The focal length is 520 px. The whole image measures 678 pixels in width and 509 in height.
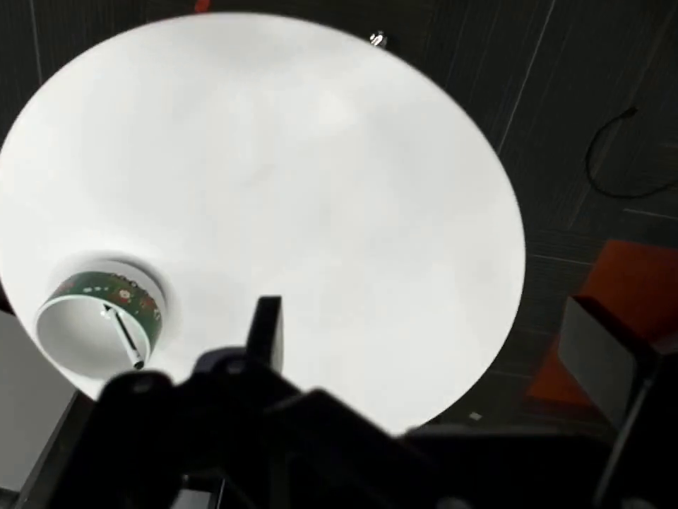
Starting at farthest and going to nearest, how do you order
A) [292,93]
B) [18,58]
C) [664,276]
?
[664,276] > [18,58] > [292,93]

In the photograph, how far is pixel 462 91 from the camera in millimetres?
1262

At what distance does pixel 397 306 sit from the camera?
2.038ft

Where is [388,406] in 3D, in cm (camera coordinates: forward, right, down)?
(71.3, 6.8, 20.8)

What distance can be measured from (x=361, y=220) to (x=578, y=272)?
1190mm

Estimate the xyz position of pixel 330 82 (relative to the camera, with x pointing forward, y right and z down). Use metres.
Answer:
(0.473, -0.008, -0.157)

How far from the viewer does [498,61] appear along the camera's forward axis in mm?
1228

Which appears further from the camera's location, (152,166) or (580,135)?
(580,135)

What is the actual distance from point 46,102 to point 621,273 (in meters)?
1.533

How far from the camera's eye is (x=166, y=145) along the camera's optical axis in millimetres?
506

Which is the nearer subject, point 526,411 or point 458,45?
point 458,45

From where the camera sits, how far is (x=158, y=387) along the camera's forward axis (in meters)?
0.105

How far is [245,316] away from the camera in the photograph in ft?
2.049

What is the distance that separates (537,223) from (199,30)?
1210mm

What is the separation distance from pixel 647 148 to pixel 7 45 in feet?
5.149

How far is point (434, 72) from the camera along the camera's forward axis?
1.240m

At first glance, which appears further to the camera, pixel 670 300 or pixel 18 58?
pixel 670 300

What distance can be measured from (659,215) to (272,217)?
1.294 metres

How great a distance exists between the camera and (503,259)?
0.590 m

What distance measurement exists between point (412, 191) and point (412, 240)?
60 millimetres

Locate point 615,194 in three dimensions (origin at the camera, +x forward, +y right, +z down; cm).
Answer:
(140.3, 73.6, -16.1)

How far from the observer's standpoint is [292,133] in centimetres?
50.0

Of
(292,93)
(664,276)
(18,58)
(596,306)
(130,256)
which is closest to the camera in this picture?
(596,306)
